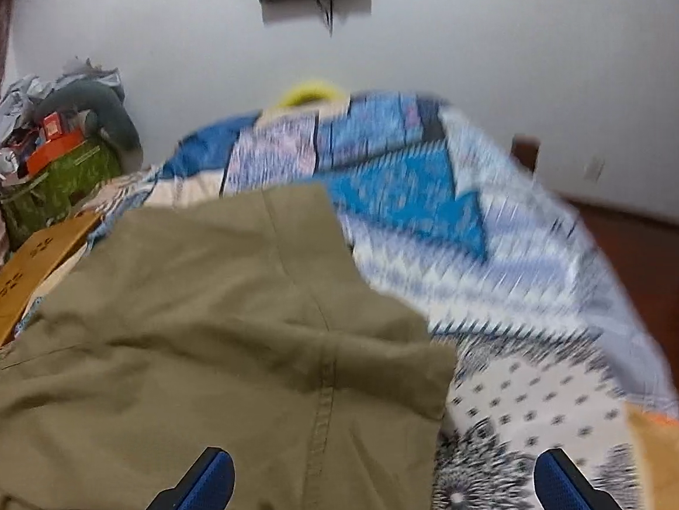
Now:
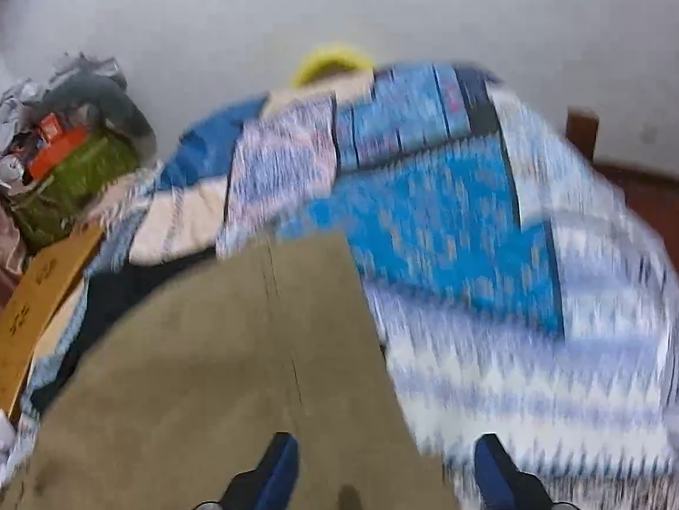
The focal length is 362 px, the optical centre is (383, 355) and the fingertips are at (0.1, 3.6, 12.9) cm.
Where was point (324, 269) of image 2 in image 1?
[309, 201]
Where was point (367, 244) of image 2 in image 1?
[341, 192]
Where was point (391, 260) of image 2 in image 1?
[358, 201]
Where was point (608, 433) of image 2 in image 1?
[529, 314]
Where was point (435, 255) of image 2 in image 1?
[389, 202]
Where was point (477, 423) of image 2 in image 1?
[421, 301]
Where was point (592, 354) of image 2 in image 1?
[513, 270]
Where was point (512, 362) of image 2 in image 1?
[447, 269]
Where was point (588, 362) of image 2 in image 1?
[510, 274]
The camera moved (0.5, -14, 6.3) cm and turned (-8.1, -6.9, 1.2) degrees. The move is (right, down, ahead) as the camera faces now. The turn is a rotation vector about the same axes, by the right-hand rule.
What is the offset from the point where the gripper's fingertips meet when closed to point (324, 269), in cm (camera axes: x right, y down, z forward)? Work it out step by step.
In image 1: (309, 201)
Lens distortion: too large to triangulate
Depth ≈ 25.3 cm
Right of the camera = (x - centre x) * depth / focal length = (324 - 383) * 25.3 / 362 = -4.1 cm
Down from the camera = (y - centre y) * depth / focal length = (269 - 355) * 25.3 / 362 = -6.0 cm
From the fingertips = (right, down, depth) - fingertips = (-4.1, -6.0, 25.3) - (0.1, 3.6, 12.9) = (-4.2, -9.6, 12.4) cm
Between the fingers? no
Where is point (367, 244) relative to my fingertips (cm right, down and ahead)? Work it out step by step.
In image 1: (341, 192)
Lens distortion: too large to triangulate
Depth ≈ 27.6 cm
Right of the camera ≈ -1.3 cm
Down from the camera ≈ -8.7 cm
From the fingertips = (right, down, depth) - fingertips = (-1.3, -8.7, 27.6) - (0.1, 3.6, 12.9) = (-1.4, -12.3, 14.7) cm
Between the fingers? no
